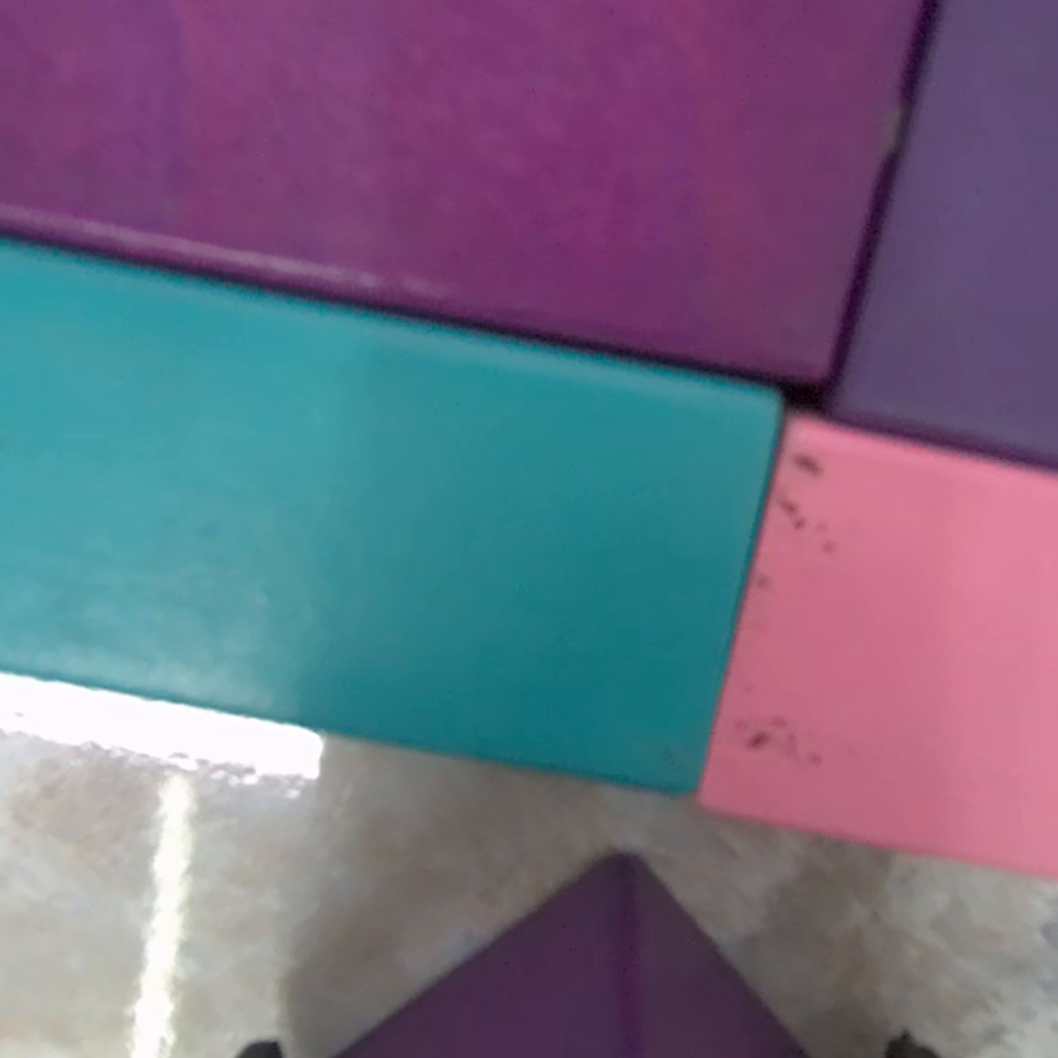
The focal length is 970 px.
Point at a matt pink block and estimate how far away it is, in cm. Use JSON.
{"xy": [1054, 675], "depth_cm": 7.1}
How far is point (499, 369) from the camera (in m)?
0.065
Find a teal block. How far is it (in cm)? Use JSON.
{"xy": [369, 525], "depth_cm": 6.9}
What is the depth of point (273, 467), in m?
0.068
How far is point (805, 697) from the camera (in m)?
0.072
